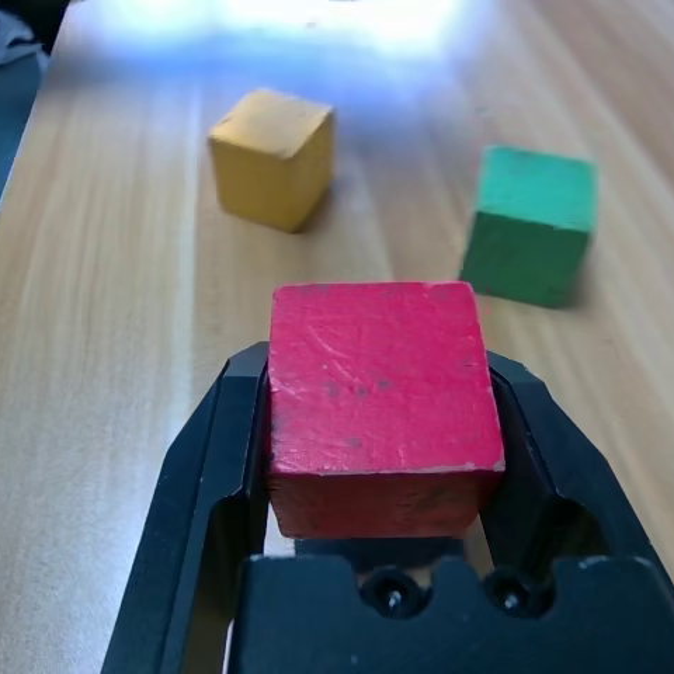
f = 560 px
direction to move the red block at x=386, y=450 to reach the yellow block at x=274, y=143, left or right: left
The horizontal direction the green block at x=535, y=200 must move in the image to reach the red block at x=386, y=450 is left.
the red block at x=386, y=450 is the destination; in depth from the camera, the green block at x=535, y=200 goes closer
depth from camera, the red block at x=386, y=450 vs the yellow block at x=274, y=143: closer
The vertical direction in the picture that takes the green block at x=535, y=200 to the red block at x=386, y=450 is down.
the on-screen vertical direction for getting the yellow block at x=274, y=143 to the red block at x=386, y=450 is down
